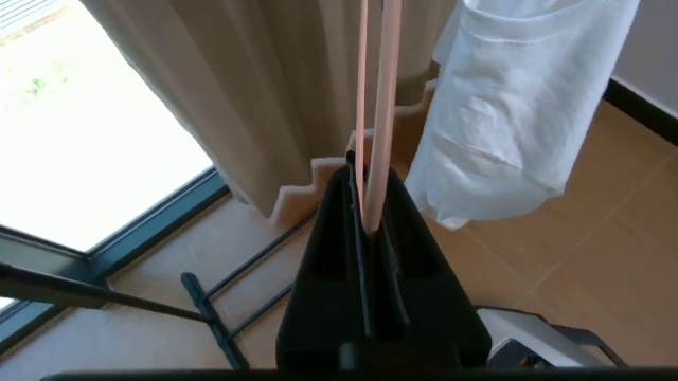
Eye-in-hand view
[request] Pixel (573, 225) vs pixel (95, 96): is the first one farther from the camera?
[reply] Yes
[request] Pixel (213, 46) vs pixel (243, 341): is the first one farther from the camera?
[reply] No
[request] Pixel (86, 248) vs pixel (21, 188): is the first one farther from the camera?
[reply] Yes
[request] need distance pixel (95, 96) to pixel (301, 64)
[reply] 53.4 centimeters
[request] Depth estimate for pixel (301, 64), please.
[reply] 88.3 centimeters
